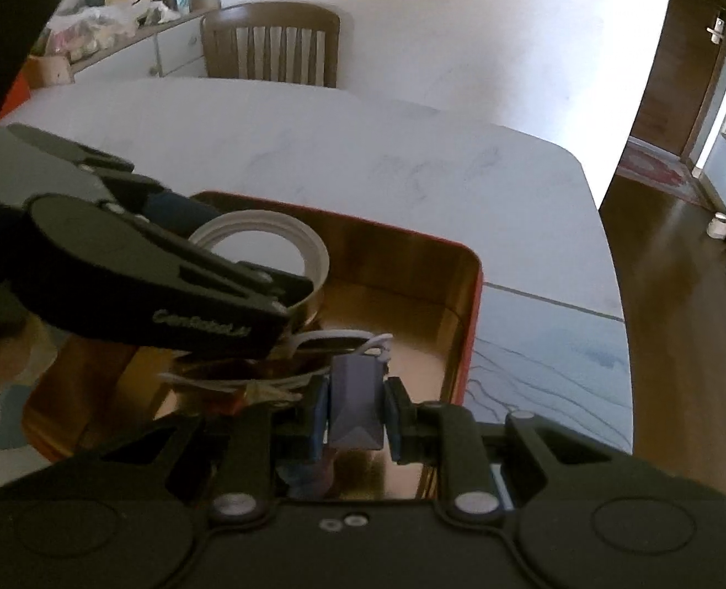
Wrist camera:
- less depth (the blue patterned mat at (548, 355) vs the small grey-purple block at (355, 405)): The small grey-purple block
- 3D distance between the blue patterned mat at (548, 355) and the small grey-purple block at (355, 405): 17 centimeters
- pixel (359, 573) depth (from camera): 4 centimeters
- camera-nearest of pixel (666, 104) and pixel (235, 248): Pixel (235, 248)
